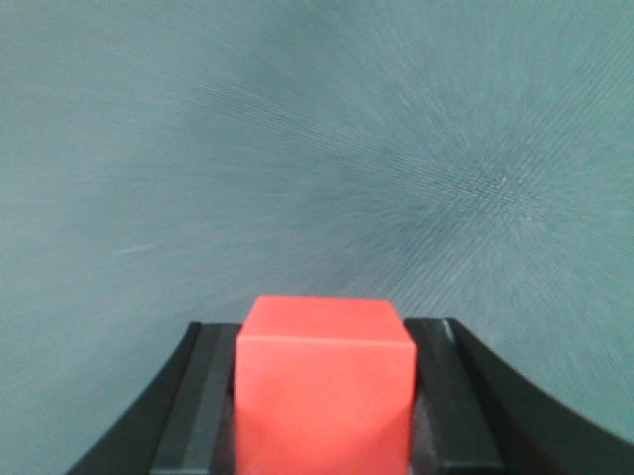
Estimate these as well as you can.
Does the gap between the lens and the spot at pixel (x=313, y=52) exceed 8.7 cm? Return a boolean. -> True
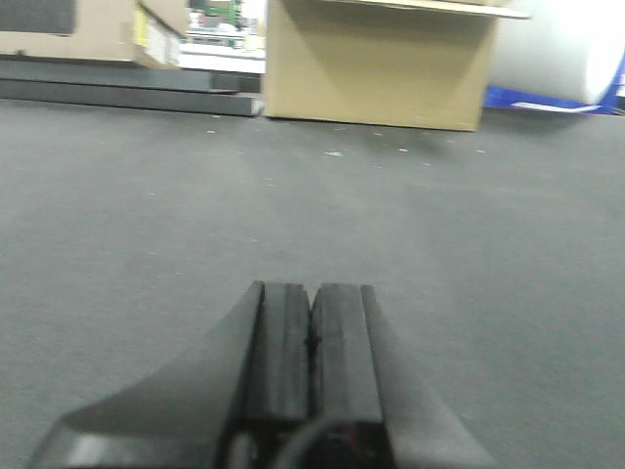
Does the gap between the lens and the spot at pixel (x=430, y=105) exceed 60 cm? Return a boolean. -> True
